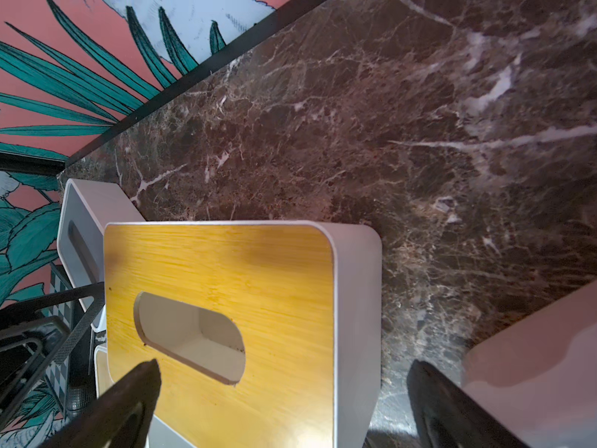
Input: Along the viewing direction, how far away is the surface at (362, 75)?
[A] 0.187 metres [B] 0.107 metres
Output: A
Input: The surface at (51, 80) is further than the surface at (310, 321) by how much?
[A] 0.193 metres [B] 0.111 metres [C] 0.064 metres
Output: A
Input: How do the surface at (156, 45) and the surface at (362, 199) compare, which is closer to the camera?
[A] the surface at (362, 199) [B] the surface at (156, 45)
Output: A
